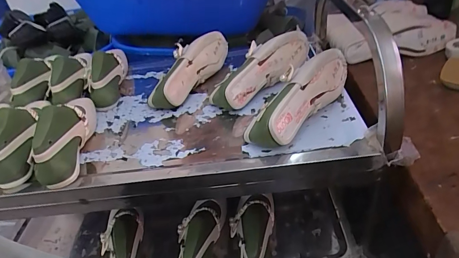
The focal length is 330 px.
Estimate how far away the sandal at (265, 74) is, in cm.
63.8
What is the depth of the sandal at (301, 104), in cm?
53.2
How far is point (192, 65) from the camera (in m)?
0.662
